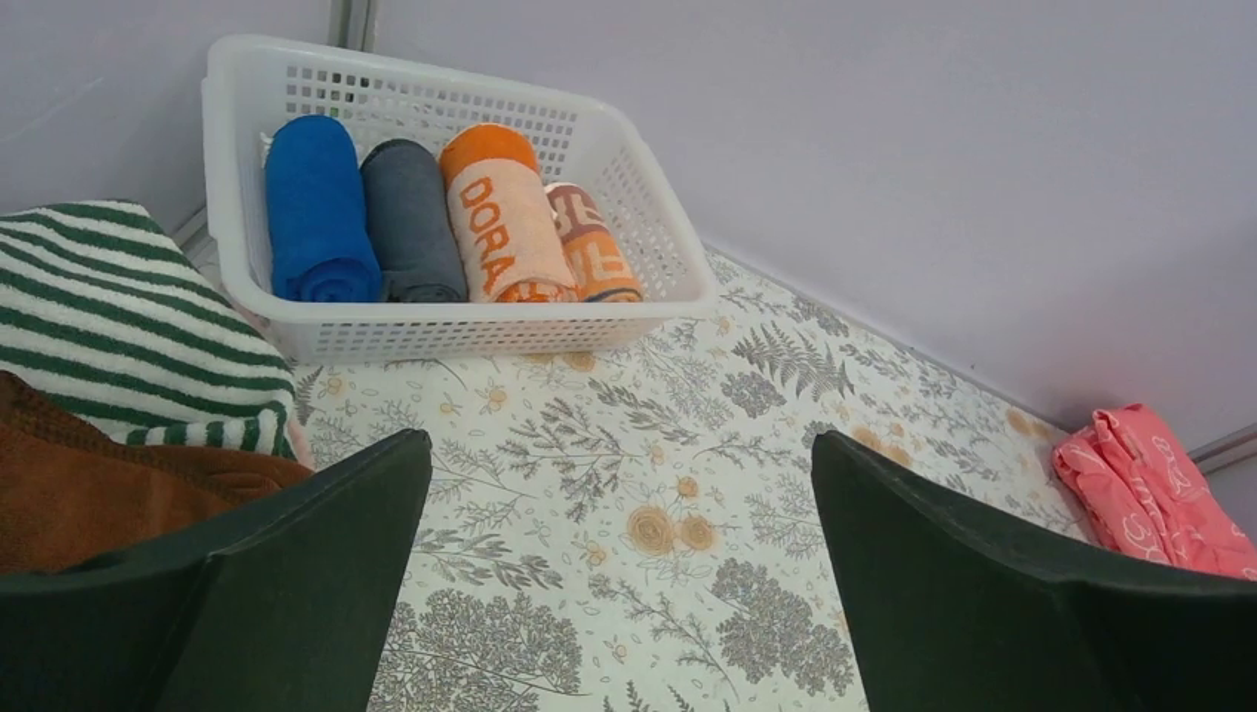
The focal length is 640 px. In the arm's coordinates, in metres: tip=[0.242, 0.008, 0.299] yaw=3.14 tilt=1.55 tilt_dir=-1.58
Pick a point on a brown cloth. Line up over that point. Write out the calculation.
Brown cloth: at (98, 496)
Going straight down, the gripper lands at: (410, 695)
Error right in the image ≈ -0.145 m
Error up in the image ≈ 0.033 m
Image right, in the arm's axes = (cos(yaw), sin(yaw)) = (cos(3.14), sin(3.14)) = (-1.000, 0.002)
Image up, in the arm's axes = (-sin(yaw), cos(yaw)) = (-0.002, -1.000)
Move = error right * image right + error up * image up = -0.145 * (-1.000, 0.002) + 0.033 * (-0.002, -1.000) = (0.145, -0.033) m
Target = tip + move = (0.242, 0.008) + (0.145, -0.033) = (0.387, -0.025) m
Distance to move = sqrt(0.145^2 + (-0.033)^2) = 0.149 m
Lined up before the move (within 0.02 m)? 0.149 >= 0.02, so no
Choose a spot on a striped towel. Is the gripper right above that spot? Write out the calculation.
Striped towel: at (123, 337)
Going straight down, the gripper lands at: (410, 695)
Error right in the image ≈ -0.182 m
Error up in the image ≈ 0.127 m
Image right, in the arm's axes = (cos(yaw), sin(yaw)) = (cos(3.14), sin(3.14)) = (-1.000, 0.002)
Image up, in the arm's axes = (-sin(yaw), cos(yaw)) = (-0.002, -1.000)
Move = error right * image right + error up * image up = -0.182 * (-1.000, 0.002) + 0.127 * (-0.002, -1.000) = (0.182, -0.127) m
Target = tip + move = (0.242, 0.008) + (0.182, -0.127) = (0.424, -0.119) m
Distance to move = sqrt(0.182^2 + (-0.127)^2) = 0.222 m
Lined up (within 0.02 m)? 0.222 >= 0.02, so no
